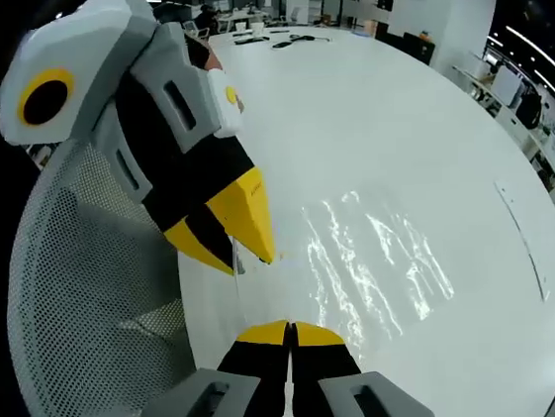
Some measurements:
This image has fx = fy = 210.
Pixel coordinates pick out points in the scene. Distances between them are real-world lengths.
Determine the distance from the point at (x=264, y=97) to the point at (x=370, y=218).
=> 316 millimeters
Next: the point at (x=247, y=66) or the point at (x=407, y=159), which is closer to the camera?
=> the point at (x=407, y=159)
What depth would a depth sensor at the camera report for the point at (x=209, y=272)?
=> 197 millimeters
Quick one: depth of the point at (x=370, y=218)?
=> 226 millimeters
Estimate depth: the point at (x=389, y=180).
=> 257 millimeters
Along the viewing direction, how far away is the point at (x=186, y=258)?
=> 206 millimeters
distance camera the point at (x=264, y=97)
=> 384 millimeters
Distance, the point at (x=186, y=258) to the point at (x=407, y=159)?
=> 340 millimeters
